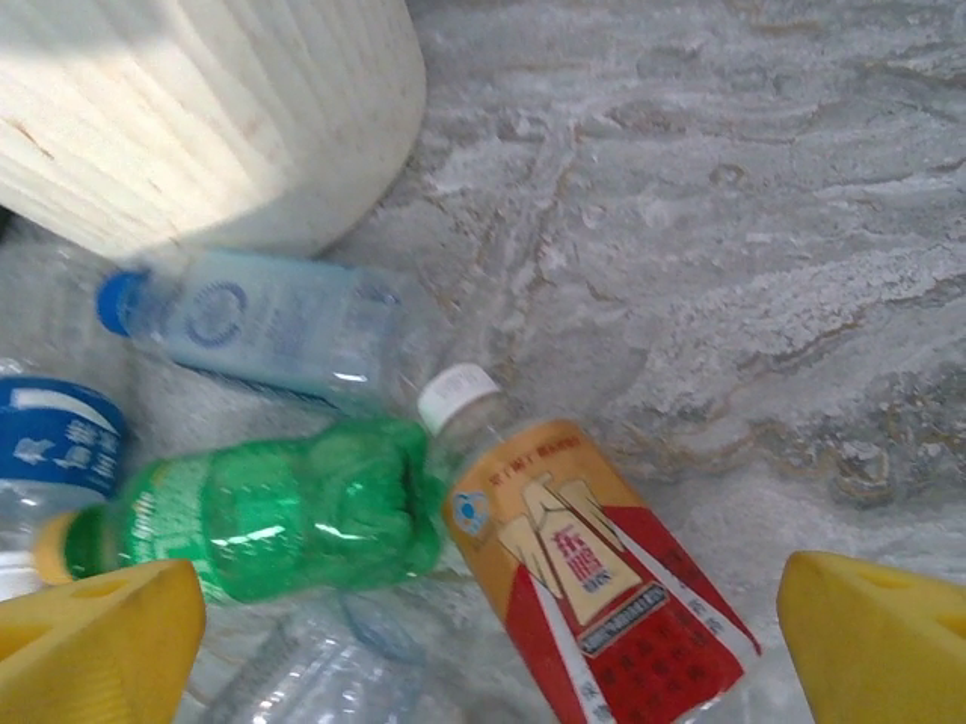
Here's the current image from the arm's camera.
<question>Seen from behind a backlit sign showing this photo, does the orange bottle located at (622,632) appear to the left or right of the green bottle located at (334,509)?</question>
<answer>left</answer>
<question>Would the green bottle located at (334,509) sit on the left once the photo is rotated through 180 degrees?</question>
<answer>no</answer>
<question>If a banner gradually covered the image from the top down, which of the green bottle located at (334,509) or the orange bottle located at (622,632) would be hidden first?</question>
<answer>the green bottle</answer>
